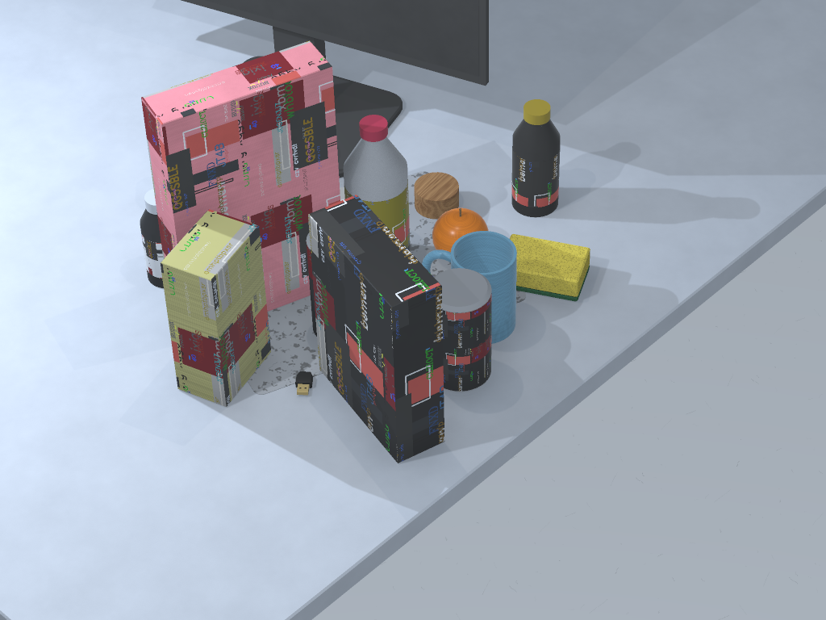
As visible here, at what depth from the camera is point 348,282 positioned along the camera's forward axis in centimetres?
206.4

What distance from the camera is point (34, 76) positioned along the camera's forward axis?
2.631 metres

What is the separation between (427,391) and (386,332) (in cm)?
9.9

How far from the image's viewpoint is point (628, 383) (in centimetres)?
309.7

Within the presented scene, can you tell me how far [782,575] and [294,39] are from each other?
986 mm

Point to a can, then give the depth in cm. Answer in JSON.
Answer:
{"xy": [465, 328], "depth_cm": 214.6}

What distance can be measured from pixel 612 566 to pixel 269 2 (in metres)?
0.915

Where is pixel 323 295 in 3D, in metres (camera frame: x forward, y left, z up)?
(2.144, 0.091, 0.014)

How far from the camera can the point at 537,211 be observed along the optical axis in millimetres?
2407

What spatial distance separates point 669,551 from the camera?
9.391 ft

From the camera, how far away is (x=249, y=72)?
213.2cm

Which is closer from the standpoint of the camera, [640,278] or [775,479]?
[640,278]

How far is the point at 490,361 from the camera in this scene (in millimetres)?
2208

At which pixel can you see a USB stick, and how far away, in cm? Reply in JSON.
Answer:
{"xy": [303, 382], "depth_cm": 221.5}

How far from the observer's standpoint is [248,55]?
2.652 metres

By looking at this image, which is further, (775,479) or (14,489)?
(775,479)

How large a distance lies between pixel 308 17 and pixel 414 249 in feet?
0.984

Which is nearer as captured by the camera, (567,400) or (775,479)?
(567,400)

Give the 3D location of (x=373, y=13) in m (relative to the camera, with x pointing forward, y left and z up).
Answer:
(2.385, 0.044, 0.334)
